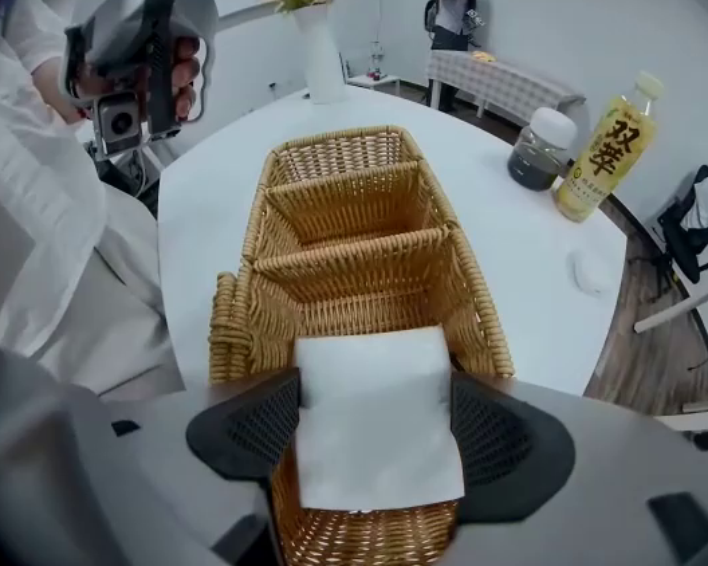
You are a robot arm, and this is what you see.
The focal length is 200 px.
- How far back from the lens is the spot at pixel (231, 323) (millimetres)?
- 95 millimetres
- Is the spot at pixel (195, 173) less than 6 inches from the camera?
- No
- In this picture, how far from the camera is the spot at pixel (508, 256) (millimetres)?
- 181 millimetres
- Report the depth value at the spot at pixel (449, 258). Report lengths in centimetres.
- 11.0 centimetres
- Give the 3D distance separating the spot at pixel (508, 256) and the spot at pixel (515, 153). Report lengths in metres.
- 0.165 metres
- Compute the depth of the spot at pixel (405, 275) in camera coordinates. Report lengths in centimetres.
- 14.9 centimetres
